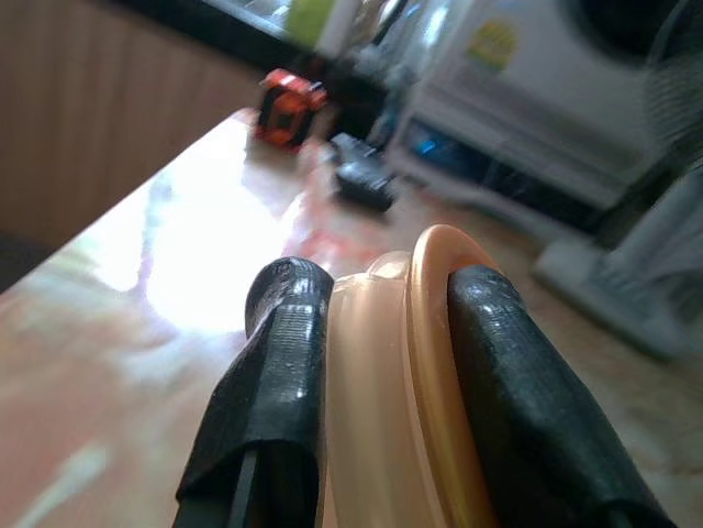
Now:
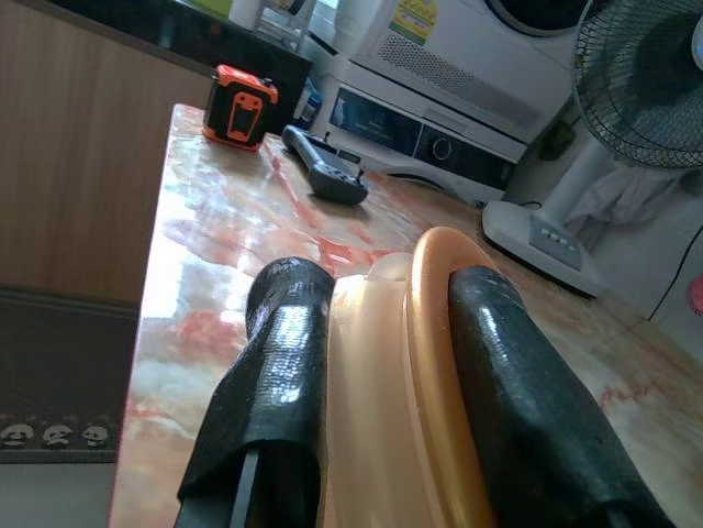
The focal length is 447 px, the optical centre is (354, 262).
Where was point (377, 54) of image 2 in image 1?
[451, 80]
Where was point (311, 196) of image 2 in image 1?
[338, 201]
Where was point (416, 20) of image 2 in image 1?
[494, 47]
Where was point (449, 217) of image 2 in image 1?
[502, 246]
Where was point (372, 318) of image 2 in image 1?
moved
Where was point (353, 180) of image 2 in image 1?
[378, 187]
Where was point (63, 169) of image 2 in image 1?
hidden
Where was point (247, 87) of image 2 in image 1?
[289, 91]
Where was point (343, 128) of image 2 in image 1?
[413, 151]
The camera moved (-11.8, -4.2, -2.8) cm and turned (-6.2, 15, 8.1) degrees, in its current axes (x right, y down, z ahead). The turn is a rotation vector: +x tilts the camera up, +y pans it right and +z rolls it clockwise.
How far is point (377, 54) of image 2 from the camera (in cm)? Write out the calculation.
Match in image 1: (451, 80)
Lens distortion: small
Corrected for the turn = (451, 80) rotated by (6.2, -15, -8.1) degrees = (304, 20)
Shift in x = 304 − 377 = -73 px
Pixels from centre = 304 − 354 = -50 px
Depth = (focal length × move right − pixels from centre × move ahead) ÷ shift = (447 × (-11.8) − (-50) × (-2.8)) ÷ (-73) = (-5274.6 − 140) ÷ (-73) = -5414.6 ÷ (-73) = 74.2 cm
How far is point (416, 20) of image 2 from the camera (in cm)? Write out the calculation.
Match in image 1: (494, 47)
Lens distortion: small
Corrected for the turn = (494, 47) rotated by (6.2, -15, -8.1) degrees = (342, -16)
Shift in x = 342 − 416 = -74 px
Pixels from centre = 342 − 354 = -12 px
Depth = (focal length × move right − pixels from centre × move ahead) ÷ shift = (447 × (-11.8) − (-12) × (-2.8)) ÷ (-74) = (-5274.6 − 33.6) ÷ (-74) = -5308.2 ÷ (-74) = 71.7 cm
